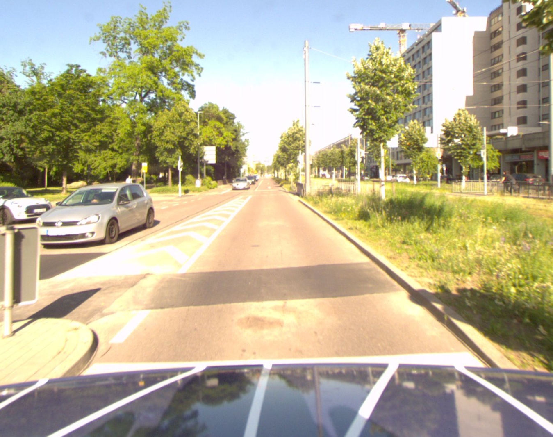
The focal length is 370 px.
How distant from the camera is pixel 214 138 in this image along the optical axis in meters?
49.9

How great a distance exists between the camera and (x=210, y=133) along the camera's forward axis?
49.0 metres

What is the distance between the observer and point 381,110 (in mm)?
13006

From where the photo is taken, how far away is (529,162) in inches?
2314

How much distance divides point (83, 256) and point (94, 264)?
104 cm

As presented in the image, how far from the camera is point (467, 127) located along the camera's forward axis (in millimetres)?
29450

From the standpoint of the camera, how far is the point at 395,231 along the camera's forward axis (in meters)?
8.96

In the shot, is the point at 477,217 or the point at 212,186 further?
the point at 212,186

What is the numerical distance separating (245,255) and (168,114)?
32127 mm

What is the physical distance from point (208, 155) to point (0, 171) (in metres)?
22.6

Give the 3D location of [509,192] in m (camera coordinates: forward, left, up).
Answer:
(24.32, -14.97, 1.77)

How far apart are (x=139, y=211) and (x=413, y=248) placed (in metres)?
7.50

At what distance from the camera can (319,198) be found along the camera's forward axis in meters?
19.6

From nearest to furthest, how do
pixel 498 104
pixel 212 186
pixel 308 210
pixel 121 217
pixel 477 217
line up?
pixel 121 217 < pixel 477 217 < pixel 308 210 < pixel 212 186 < pixel 498 104

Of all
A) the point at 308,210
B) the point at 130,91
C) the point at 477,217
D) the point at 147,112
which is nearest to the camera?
the point at 477,217

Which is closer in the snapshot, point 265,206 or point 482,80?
point 265,206

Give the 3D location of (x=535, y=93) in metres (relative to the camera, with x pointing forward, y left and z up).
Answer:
(63.42, -44.55, 21.67)

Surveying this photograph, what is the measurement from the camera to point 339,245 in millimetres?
8538

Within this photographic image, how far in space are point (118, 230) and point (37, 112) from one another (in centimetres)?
2792

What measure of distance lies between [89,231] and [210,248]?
2757 mm

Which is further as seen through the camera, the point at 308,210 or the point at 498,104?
the point at 498,104

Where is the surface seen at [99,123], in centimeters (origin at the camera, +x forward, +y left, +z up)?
(3337, 1636, 882)

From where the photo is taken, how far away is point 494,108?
75.7m
